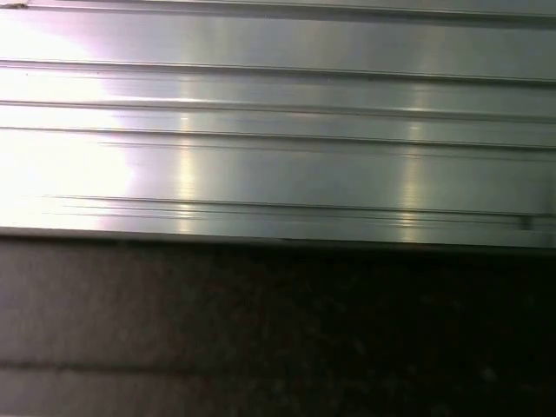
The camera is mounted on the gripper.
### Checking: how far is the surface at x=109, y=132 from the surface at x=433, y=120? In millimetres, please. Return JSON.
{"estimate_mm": 192}

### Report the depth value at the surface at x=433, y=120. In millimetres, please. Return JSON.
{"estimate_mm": 201}

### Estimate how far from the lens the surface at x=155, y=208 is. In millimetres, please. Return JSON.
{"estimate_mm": 206}

